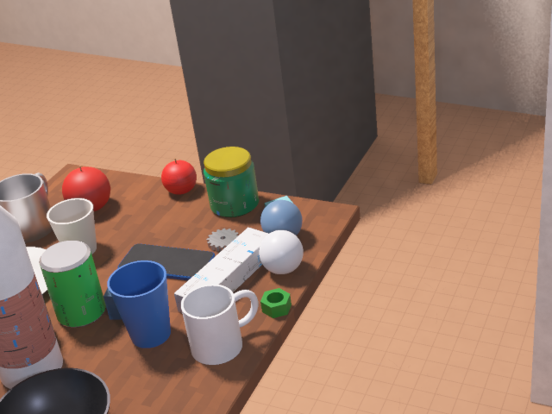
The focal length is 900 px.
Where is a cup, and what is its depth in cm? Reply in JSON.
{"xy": [144, 308], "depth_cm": 121.3}
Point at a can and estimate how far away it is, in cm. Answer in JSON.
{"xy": [72, 283], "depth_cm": 127.3}
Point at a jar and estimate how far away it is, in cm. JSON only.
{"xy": [230, 182], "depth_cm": 147.1}
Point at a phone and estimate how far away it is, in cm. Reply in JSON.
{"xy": [171, 259], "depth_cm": 142.2}
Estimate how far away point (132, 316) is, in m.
1.22
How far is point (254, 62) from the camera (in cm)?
246.9
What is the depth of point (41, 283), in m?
1.41
